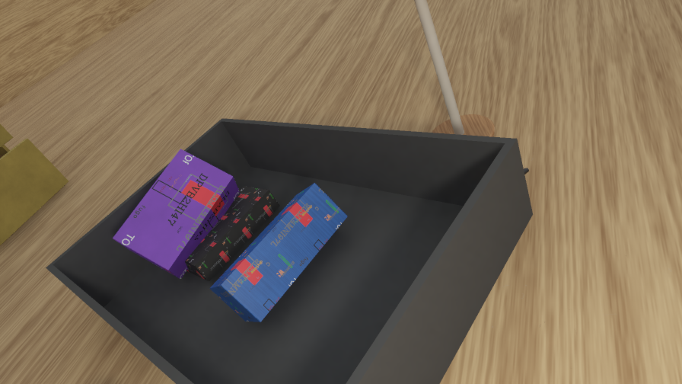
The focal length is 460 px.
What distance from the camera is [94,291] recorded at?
0.78 m

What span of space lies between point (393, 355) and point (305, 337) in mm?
202

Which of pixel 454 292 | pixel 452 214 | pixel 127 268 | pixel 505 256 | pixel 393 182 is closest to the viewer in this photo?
pixel 454 292

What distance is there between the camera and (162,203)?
726 mm

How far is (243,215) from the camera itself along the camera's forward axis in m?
0.76

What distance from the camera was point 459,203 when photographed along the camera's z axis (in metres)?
0.64

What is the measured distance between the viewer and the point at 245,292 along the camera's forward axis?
0.57 meters

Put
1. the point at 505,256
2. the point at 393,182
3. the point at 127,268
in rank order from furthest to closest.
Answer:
the point at 127,268 → the point at 393,182 → the point at 505,256

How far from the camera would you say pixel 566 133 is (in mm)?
669

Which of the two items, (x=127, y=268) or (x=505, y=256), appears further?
(x=127, y=268)

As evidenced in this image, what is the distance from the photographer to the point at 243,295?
571mm

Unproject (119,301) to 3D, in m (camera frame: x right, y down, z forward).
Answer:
(-0.381, 0.187, 0.792)

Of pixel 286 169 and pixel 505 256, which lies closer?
pixel 505 256

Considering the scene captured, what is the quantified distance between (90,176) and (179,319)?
2.723ft

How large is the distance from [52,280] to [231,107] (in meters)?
0.61

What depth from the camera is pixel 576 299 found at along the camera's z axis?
0.47 meters

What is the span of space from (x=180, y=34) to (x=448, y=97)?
209.4cm

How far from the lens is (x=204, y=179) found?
0.74 meters

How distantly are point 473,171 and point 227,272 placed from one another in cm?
34.6

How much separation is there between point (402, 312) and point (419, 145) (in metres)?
0.27

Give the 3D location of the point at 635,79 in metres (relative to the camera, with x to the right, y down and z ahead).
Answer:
(0.446, -0.170, 0.700)

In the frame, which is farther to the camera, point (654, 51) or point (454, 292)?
point (654, 51)

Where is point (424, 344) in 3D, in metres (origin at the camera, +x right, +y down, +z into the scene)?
(0.078, 0.142, 0.431)
